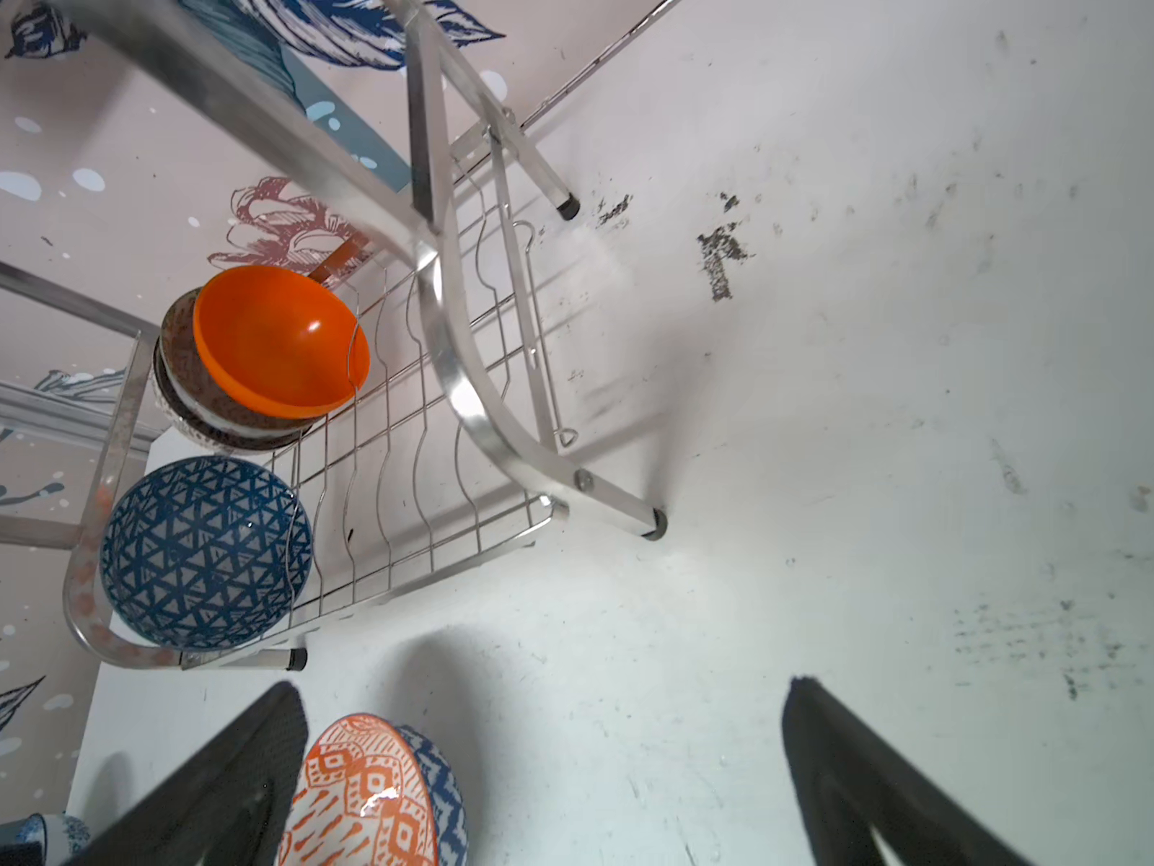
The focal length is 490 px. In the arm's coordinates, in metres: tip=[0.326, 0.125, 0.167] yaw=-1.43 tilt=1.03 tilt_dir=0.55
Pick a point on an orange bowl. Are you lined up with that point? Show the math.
Orange bowl: pixel (280, 338)
Going straight down, the gripper lands at: (741, 682)
Offset right in the picture ~ -0.268 m
Offset up in the picture ~ 0.217 m
Picture right, in the arm's axes = (cos(yaw), sin(yaw)) = (cos(-1.43), sin(-1.43)) = (0.140, -0.990)
Picture up, in the arm's axes = (-sin(yaw), cos(yaw)) = (0.990, 0.140)
Move = offset right * picture right + offset up * picture up = -0.268 * (0.140, -0.990) + 0.217 * (0.990, 0.140) = (0.177, 0.296) m
Goal = tip + move = (0.326, 0.125) + (0.177, 0.296) = (0.503, 0.421) m
Distance to move = sqrt(0.177**2 + 0.296**2) = 0.345 m
Lined up (within 0.02 m)? 0.345 >= 0.02, so no
